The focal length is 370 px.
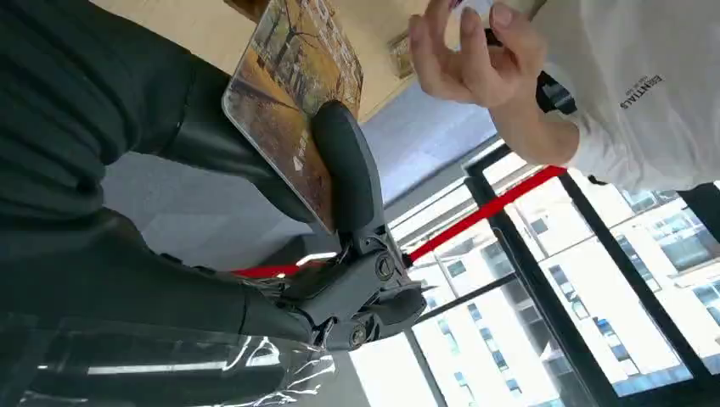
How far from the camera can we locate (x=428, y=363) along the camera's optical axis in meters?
3.70

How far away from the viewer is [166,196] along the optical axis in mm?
2071

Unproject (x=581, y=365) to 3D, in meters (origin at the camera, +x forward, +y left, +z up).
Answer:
(2.648, -1.606, -1.166)

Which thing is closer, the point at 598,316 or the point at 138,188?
the point at 138,188

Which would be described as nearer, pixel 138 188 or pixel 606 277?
pixel 138 188

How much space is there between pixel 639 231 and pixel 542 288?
864 mm

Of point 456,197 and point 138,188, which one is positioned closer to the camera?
point 138,188

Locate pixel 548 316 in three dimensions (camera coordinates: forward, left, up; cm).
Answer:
(286.4, -147.9, -87.0)

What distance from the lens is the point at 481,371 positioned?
11.137 feet

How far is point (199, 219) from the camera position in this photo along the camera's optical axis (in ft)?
8.09

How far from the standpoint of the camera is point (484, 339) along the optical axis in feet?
11.33

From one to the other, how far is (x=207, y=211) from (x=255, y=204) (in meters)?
0.34

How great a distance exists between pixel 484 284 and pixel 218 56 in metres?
3.56

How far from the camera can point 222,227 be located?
2.73m

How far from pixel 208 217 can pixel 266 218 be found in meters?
0.53

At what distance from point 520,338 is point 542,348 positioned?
198mm

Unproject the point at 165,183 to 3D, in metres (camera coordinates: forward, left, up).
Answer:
(1.964, 1.045, 0.122)

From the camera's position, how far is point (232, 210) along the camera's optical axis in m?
2.56

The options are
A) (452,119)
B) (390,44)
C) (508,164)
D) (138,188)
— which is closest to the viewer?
(390,44)

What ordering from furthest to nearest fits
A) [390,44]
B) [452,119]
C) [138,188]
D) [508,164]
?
[508,164], [452,119], [138,188], [390,44]

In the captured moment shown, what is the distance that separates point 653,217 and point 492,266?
132.9 cm

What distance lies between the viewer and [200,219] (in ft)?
8.11

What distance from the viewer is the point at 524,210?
334.9 cm
